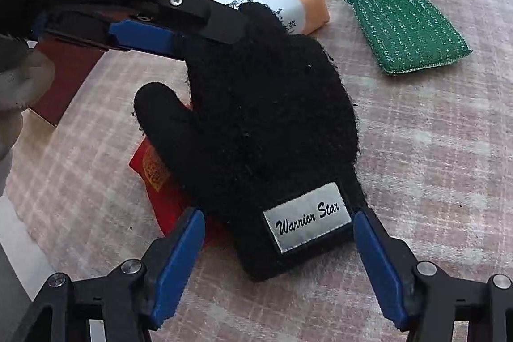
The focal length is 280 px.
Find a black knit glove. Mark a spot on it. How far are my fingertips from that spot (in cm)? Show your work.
Where the fingertips would meet: pixel (280, 216), depth ≈ 12.9 cm
Black knit glove: pixel (268, 133), depth ≈ 14.3 cm
Forward = object depth - fingertip depth = 14.3 - 12.9 = 1.4 cm
Right of the fingertips ≈ -0.6 cm
Down from the fingertips ≈ -4.0 cm
Total distance = sqrt(forward^2 + right^2 + down^2) = sqrt(1.4^2 + (-0.6)^2 + (-4.0)^2) = 4.3 cm
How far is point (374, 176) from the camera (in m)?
0.17
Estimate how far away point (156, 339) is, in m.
0.15
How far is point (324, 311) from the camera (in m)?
0.14
